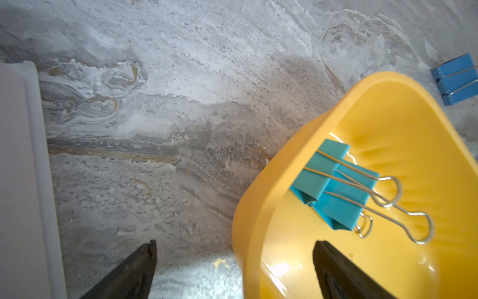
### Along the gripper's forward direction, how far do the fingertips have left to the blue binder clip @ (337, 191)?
3.9cm in the pointing direction.

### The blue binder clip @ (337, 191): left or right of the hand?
Right for the blue binder clip @ (337, 191).

